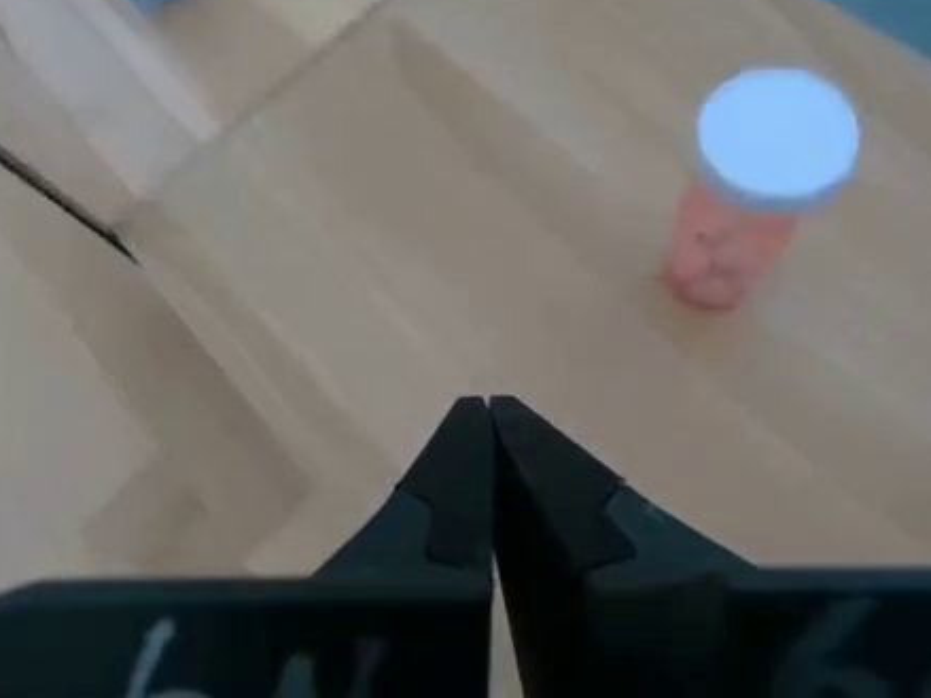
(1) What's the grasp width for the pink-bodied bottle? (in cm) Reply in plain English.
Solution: About 2.1 centimetres.
